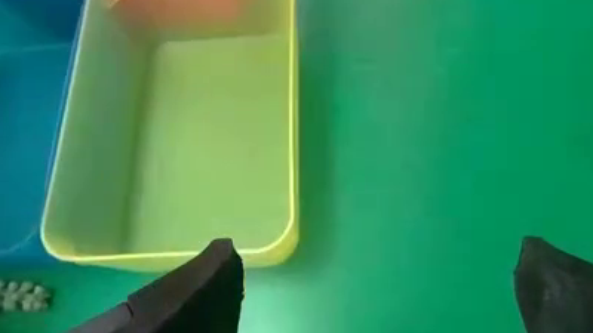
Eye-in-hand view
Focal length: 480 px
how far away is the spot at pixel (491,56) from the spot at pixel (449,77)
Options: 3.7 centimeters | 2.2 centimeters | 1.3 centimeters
3.7 centimeters
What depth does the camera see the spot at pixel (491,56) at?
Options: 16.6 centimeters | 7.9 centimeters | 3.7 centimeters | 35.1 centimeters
35.1 centimeters
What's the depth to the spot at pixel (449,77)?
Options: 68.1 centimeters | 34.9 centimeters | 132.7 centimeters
34.9 centimeters
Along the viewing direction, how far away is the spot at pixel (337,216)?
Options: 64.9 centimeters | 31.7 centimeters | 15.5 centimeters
31.7 centimeters
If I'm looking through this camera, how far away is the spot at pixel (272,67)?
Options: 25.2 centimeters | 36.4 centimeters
36.4 centimeters
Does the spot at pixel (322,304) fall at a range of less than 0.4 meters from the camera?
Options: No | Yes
Yes
